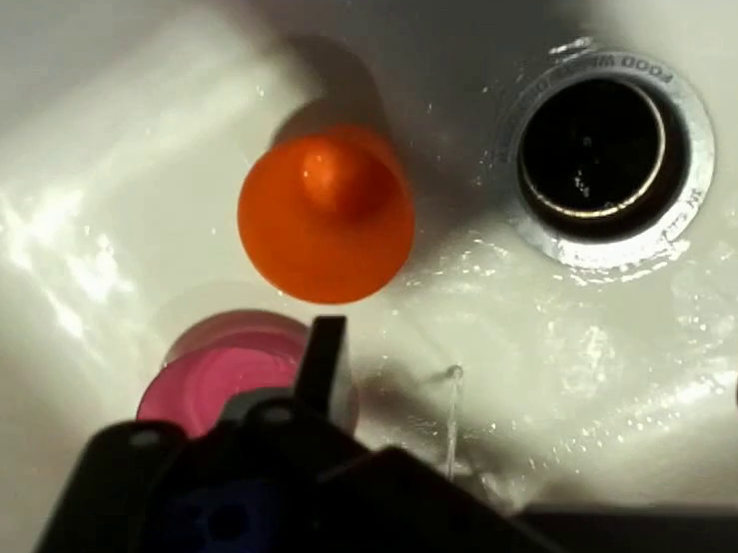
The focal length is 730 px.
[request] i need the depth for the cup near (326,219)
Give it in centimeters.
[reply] 32.1 centimeters
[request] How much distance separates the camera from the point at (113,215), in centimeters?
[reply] 41.5 centimeters
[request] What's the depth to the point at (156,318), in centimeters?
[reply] 43.6 centimeters
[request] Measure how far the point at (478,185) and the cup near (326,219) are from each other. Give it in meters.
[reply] 0.107 meters
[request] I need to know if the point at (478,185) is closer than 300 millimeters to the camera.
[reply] nope
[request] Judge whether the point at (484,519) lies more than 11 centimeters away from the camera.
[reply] nope
